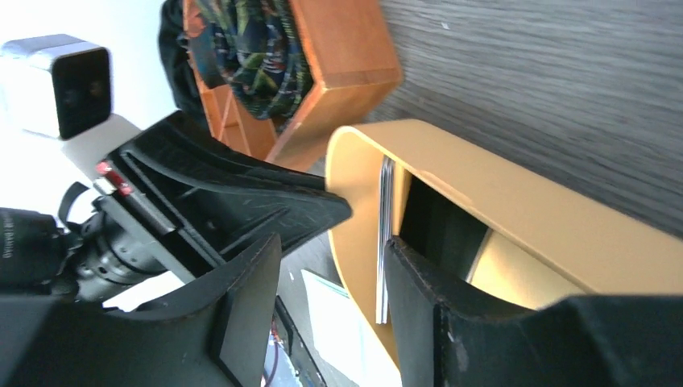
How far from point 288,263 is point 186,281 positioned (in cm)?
28.2

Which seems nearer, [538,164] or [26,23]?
[538,164]

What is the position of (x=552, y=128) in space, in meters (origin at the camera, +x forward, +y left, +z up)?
(0.120, -0.075, 0.024)

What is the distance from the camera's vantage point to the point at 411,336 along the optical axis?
90 millimetres

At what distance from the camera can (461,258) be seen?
0.513 feet

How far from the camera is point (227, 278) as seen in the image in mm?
93

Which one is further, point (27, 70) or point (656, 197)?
point (27, 70)

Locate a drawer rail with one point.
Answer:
(385, 242)

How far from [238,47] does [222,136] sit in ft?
0.815

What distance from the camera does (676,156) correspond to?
0.305ft

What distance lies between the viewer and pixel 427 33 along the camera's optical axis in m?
0.160

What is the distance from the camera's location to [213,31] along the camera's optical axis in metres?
0.204

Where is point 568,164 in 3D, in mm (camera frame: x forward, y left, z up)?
(118, -79, 12)

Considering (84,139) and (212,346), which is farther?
(84,139)

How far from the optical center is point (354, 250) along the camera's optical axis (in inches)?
8.03

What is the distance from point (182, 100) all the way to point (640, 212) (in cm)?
52.5

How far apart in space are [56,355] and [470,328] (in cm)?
5.1

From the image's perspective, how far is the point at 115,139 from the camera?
195 millimetres
